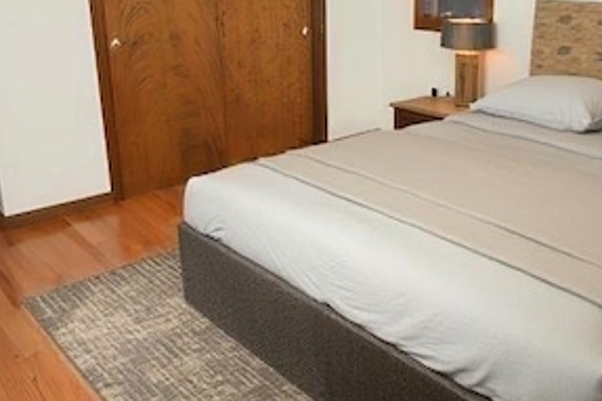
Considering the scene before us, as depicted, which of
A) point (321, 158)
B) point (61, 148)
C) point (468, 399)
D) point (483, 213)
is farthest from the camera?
point (61, 148)

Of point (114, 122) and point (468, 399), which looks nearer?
point (468, 399)

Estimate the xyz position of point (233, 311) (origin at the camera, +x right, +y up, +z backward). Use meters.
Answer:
(-0.22, -0.40, -2.31)

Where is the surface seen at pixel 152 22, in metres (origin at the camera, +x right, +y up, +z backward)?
(-0.84, 1.05, -3.65)

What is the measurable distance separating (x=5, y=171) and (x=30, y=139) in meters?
0.20

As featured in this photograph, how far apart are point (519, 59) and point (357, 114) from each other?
1482 millimetres

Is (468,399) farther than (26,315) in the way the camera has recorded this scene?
No

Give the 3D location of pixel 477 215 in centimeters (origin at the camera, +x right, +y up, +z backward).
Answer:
(56, -5, -185)

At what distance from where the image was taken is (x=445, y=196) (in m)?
2.01

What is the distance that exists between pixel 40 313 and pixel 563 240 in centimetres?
208

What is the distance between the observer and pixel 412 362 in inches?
62.7

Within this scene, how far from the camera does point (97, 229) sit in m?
3.46

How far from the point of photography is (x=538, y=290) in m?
1.40

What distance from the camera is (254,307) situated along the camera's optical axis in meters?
2.17

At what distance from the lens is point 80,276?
9.79ft

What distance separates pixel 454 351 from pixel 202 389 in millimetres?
1012

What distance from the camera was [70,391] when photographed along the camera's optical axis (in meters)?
2.22

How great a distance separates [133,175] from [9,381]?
1.74 metres

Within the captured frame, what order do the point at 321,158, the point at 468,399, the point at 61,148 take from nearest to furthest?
the point at 468,399 → the point at 321,158 → the point at 61,148

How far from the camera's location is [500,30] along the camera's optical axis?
3.61 meters

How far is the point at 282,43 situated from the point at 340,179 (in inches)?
88.9

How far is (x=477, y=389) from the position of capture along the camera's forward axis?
1.44 m

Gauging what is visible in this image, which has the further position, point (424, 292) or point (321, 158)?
point (321, 158)
